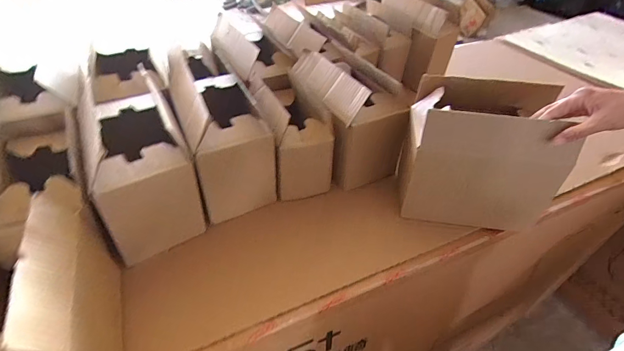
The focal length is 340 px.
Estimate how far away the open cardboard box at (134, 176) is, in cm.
55.9
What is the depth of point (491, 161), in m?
0.506
